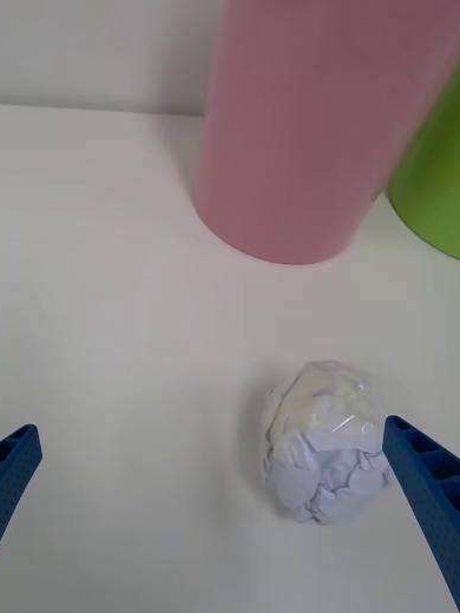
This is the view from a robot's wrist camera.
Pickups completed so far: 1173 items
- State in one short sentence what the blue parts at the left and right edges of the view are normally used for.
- They are gripper fingers used for grasping and holding objects.
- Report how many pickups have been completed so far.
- 1173 items
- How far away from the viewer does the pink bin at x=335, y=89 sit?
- Estimated at 26cm.
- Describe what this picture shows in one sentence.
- A crumpled white ball sits on a white surface between two blue gripper fingers, with a pink cylindrical object and part of a green one behind it.
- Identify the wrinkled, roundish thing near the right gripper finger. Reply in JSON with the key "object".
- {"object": "crumpled white ball, likely paper or plastic wrapping"}
